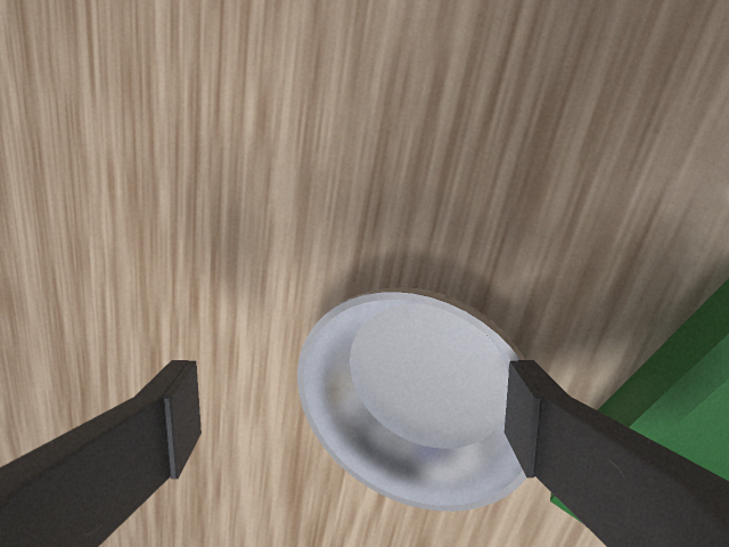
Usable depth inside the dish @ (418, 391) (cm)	1.8
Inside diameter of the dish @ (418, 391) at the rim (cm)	7.7
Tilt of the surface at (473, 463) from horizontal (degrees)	52
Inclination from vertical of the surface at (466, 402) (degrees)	90
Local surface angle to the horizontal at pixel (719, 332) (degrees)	90
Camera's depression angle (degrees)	58
